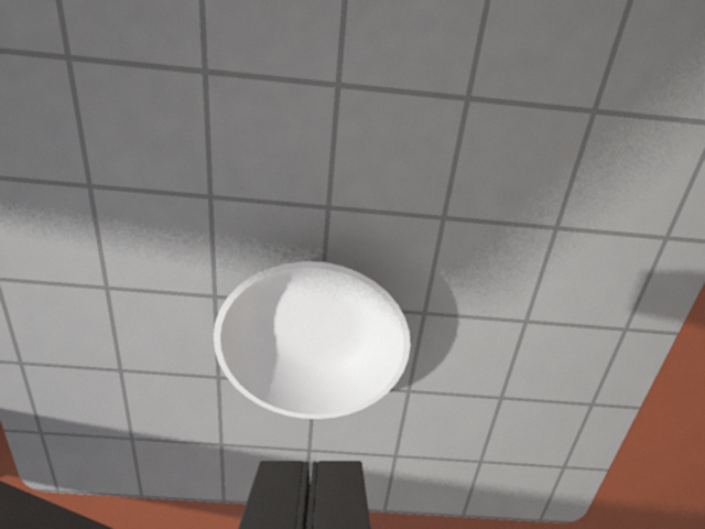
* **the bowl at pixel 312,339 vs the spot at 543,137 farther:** The bowl at pixel 312,339.
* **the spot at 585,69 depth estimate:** 19.5 centimeters.
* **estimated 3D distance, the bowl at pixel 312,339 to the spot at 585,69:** 17.2 centimeters.
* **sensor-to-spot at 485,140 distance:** 20.8 centimeters.
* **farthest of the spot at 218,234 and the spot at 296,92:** The spot at 218,234.
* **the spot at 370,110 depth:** 20.2 centimeters.
